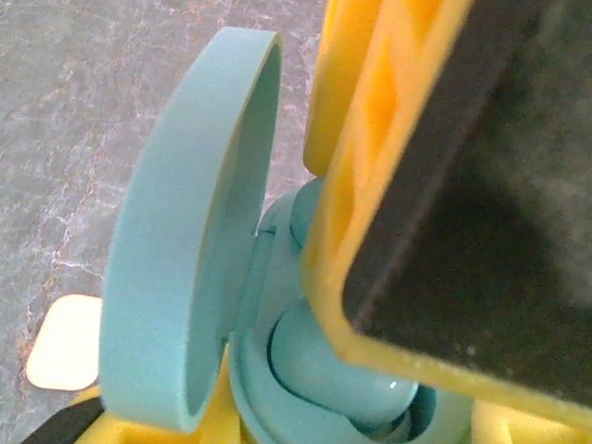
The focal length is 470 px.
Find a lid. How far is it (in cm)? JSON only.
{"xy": [184, 233], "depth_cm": 4.2}
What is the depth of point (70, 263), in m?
0.350
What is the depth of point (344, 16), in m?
0.064
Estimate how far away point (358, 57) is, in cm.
6.7
